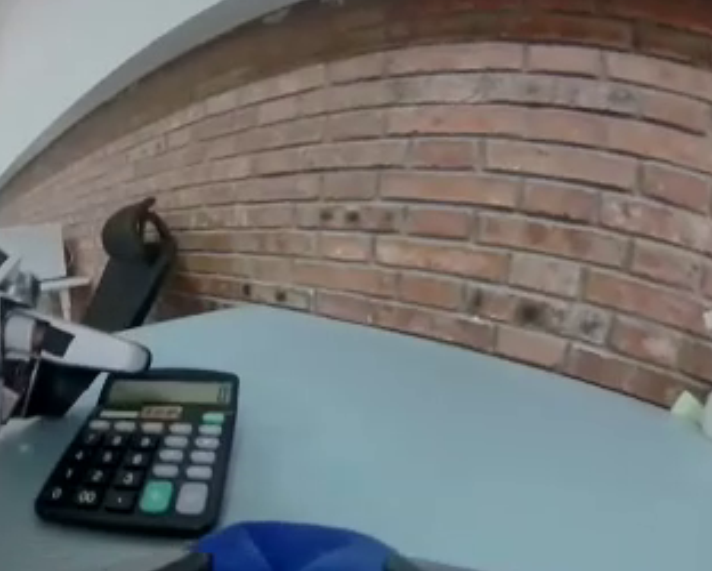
Range to the calculator at 140,451? ~18.7 cm
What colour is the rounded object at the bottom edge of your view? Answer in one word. Blue
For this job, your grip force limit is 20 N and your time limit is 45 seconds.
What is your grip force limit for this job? My grip force limit is 20 N.
With the spot at 384,476 as zero, what's the depth of the spot at 464,165? ~35.8 cm
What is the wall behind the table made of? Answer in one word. Brick
Estimate the distance between the camera and the spot at 304,400. ~35.6 cm
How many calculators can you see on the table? There is one calculator on the table.
Which of the spot at 564,133 or the spot at 375,309 is the shorter distance from the camera? The spot at 564,133
